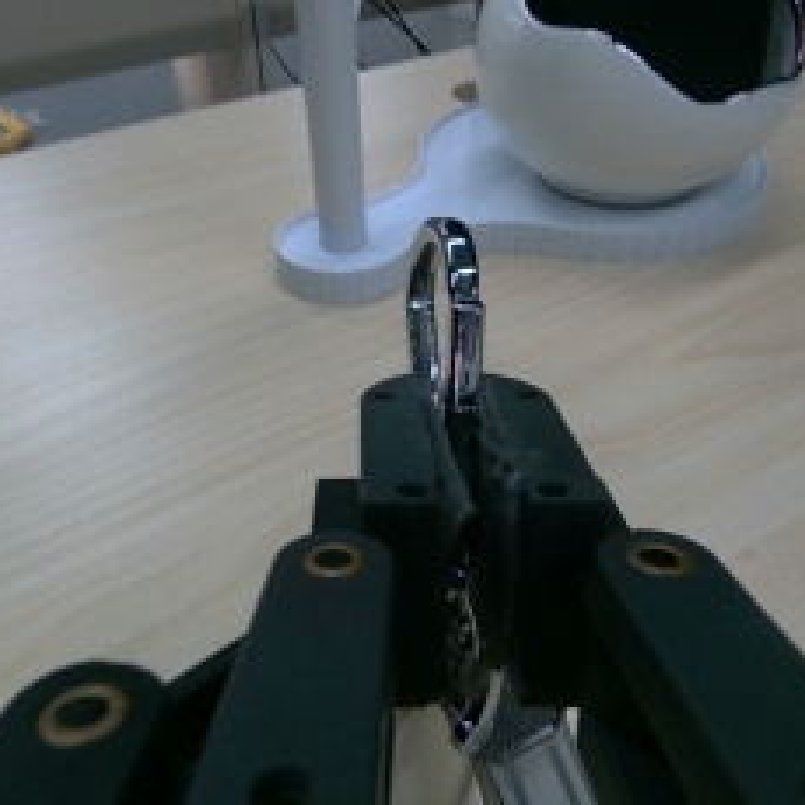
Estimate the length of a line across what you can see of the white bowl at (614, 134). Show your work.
Actual size ~ 12.4 cm
Edges: (478, 79), (795, 100)
Size in pixels = sqrt((795 - 478)**2 + (100 - 79)**2) = 318 px
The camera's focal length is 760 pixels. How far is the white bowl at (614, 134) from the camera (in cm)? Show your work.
Distance = focal length * actual size / size in pixels = 760 * 12.4 / 318 = 29.6 cm
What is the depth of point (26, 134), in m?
1.989
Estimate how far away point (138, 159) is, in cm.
42.1
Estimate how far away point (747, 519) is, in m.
0.220
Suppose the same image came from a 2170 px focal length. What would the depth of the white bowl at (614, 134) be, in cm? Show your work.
Distance = focal length * actual size / size in pixels = 2170 * 12.4 / 318 = 84.6 cm
